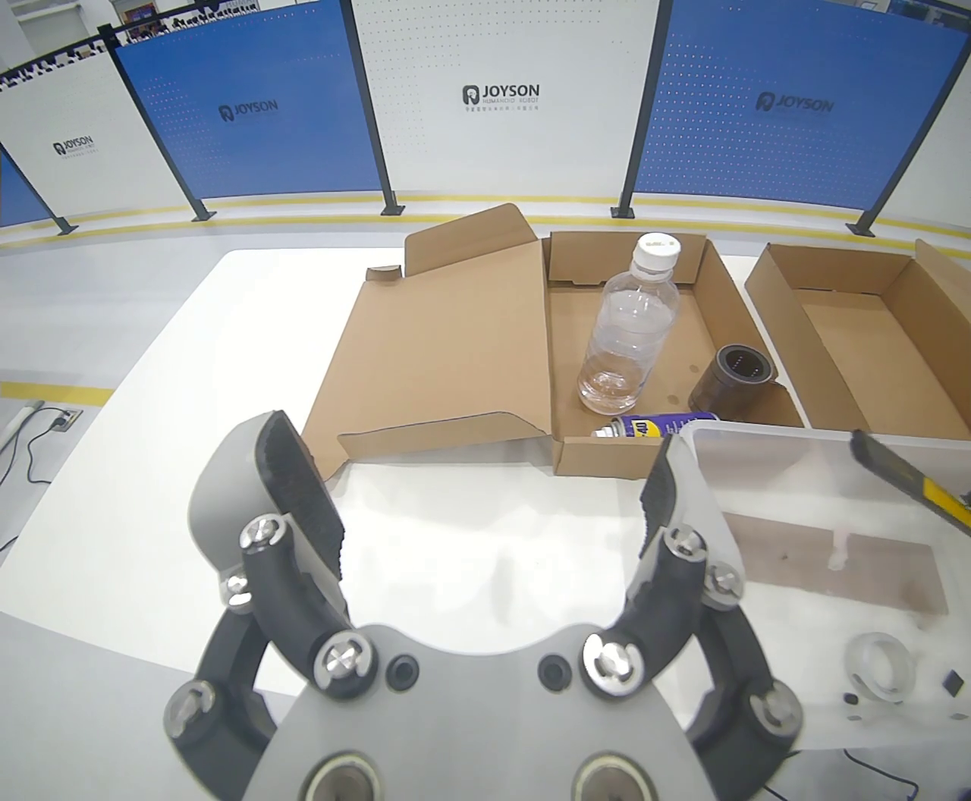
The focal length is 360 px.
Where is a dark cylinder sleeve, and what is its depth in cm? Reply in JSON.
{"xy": [740, 371], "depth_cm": 35.0}
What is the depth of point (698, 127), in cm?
179.3
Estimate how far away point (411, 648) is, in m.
0.063
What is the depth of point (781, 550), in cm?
30.3
